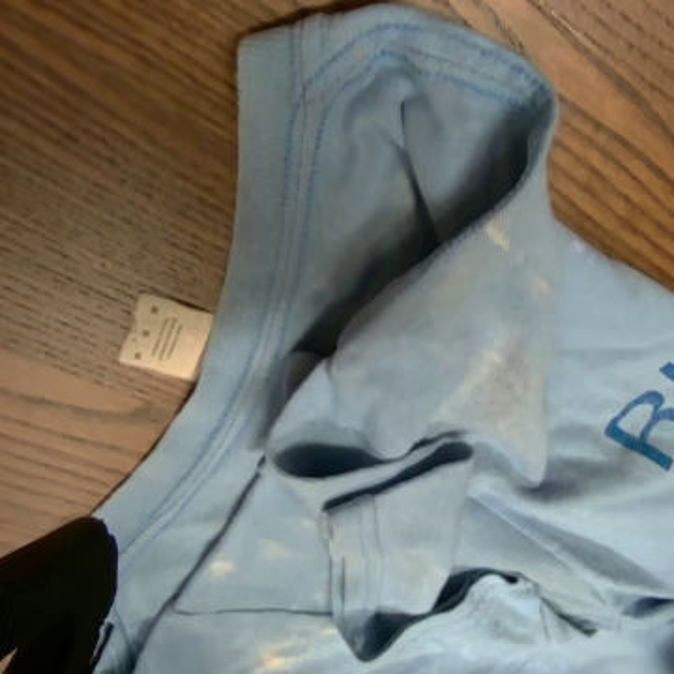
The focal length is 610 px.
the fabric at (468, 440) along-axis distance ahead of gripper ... 10.1 centimeters
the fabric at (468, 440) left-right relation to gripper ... right
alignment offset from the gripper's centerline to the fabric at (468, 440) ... 2.2 centimeters right, then 5.1 centimeters down
